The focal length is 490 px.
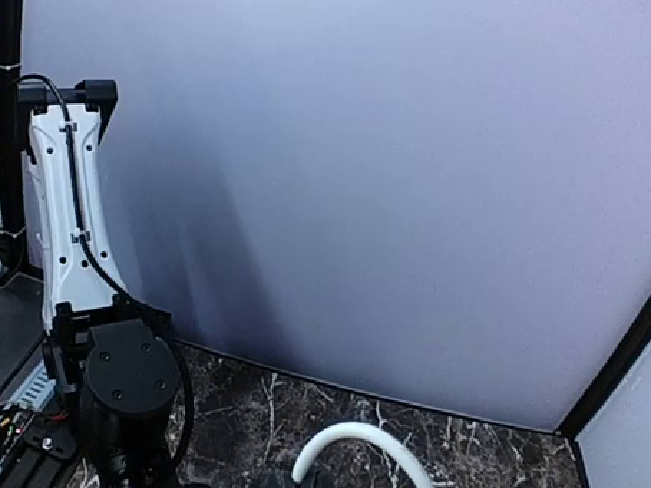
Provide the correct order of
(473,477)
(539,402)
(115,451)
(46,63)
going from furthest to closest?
(539,402), (473,477), (46,63), (115,451)

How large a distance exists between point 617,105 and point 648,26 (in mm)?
110

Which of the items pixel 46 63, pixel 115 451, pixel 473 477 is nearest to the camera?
pixel 115 451

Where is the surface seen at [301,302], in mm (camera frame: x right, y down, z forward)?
(-34, 84, 712)

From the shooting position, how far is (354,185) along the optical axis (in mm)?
618

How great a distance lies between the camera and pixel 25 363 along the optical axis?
58.7 cm

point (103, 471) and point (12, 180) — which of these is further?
point (12, 180)

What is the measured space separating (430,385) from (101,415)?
601mm

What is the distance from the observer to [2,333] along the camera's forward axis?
2.009ft

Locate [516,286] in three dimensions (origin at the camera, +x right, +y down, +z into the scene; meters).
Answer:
(0.272, 0.060, 0.661)

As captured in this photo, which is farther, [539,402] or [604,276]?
[539,402]

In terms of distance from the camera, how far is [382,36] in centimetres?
52.5

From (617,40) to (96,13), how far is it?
0.65m

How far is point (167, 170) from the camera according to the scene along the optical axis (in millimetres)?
635

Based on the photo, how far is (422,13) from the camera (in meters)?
0.51

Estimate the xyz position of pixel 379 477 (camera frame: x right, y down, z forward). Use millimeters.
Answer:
(74, 307, 599)

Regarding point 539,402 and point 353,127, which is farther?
point 539,402

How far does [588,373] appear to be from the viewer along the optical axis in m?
0.72

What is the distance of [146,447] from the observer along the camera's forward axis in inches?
11.32

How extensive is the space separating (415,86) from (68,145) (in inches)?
15.03

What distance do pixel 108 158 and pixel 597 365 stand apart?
0.82 metres

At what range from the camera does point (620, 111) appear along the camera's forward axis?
1.728 ft

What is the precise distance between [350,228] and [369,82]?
0.636 feet
